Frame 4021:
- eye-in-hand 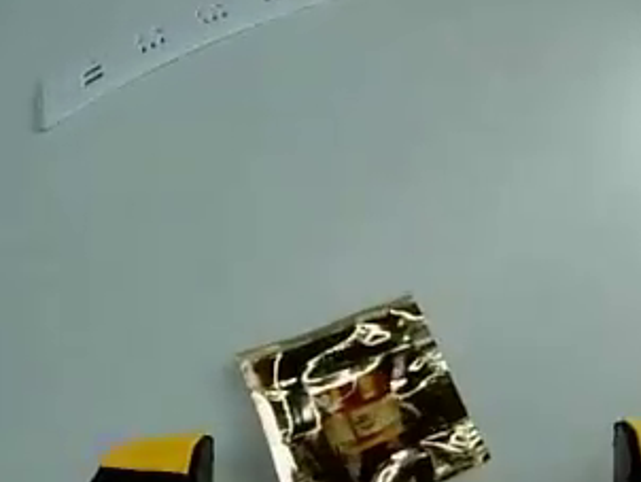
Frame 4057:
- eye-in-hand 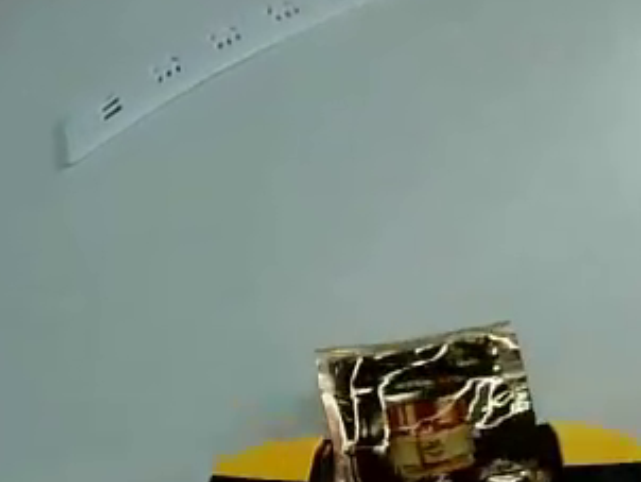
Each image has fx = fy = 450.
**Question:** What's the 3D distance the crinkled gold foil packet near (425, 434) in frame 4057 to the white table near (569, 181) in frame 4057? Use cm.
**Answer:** 12.5

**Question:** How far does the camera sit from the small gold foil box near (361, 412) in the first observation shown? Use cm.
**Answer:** 13.4

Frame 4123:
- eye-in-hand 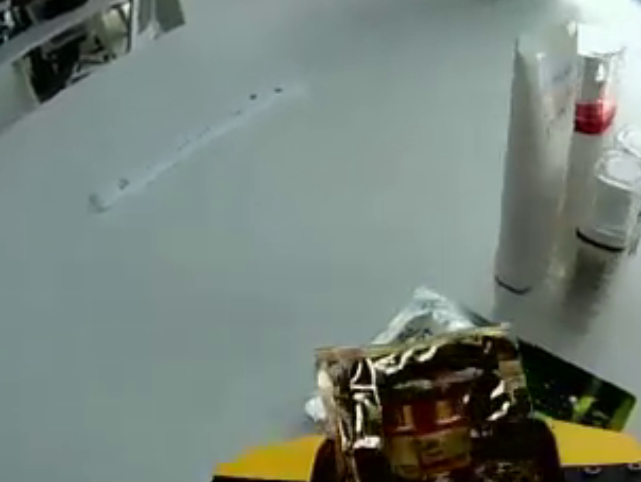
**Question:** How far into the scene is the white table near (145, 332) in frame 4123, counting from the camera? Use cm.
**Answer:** 33.4

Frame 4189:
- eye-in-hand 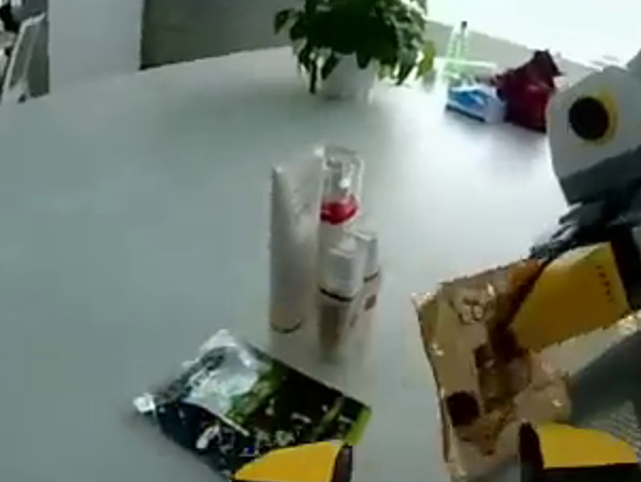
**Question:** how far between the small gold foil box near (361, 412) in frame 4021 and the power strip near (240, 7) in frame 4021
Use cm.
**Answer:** 24.7

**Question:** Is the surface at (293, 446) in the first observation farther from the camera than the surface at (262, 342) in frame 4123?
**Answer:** Nope

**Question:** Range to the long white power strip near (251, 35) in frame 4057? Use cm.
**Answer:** 26.4

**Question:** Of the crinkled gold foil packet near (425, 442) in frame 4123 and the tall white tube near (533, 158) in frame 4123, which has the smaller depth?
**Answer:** crinkled gold foil packet

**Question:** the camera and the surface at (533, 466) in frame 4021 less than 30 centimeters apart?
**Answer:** Yep

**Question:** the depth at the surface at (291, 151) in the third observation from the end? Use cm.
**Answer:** 20.4

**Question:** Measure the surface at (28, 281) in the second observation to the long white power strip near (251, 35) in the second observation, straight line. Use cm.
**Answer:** 19.6

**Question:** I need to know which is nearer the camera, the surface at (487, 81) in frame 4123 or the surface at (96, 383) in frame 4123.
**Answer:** surface at (96, 383) in frame 4123

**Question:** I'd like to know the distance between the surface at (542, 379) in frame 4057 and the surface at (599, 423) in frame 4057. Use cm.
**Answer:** 2.6

